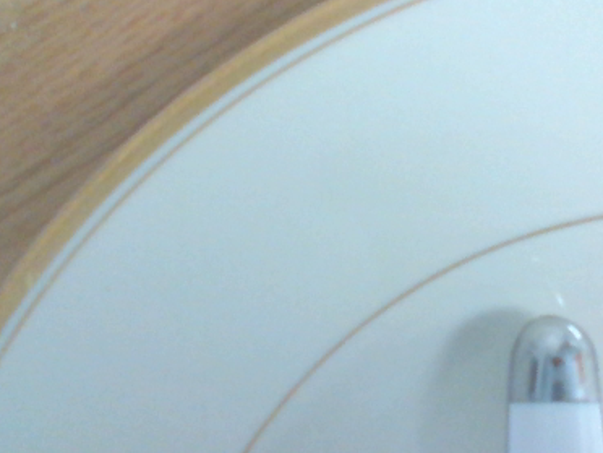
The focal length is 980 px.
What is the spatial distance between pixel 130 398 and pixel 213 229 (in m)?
0.027

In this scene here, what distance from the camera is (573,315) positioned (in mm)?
139

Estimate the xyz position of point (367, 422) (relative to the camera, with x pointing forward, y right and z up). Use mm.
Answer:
(145, 10, -29)

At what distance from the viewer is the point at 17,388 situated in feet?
0.469

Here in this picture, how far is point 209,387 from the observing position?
0.143 metres

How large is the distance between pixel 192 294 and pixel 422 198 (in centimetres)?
3.6

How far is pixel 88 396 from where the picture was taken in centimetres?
14.2

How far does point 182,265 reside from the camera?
0.143m

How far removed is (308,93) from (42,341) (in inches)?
2.04

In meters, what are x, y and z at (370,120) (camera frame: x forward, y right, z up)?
(0.139, 0.010, 0.015)

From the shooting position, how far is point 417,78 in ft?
0.453

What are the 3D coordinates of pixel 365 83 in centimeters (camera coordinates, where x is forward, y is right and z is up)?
(13.9, 0.9, 2.0)

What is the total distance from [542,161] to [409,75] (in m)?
0.022

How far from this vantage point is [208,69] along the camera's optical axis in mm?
168

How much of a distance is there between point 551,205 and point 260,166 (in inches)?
1.65

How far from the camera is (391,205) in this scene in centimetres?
14.0

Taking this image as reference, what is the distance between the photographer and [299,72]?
141 millimetres

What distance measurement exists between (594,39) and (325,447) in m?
0.070
